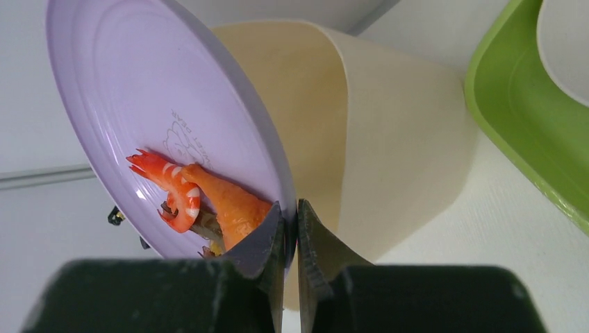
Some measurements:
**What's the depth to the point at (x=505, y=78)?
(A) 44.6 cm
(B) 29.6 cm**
B

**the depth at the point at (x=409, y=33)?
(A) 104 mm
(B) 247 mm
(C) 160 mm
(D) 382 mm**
D

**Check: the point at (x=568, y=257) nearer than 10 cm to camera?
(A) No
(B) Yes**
A

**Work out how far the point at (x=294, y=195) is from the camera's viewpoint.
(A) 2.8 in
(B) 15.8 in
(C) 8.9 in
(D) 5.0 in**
D

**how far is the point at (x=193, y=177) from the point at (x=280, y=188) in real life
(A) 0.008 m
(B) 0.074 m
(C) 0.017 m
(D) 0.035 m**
B

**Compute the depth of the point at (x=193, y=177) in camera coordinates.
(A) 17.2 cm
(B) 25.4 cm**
A

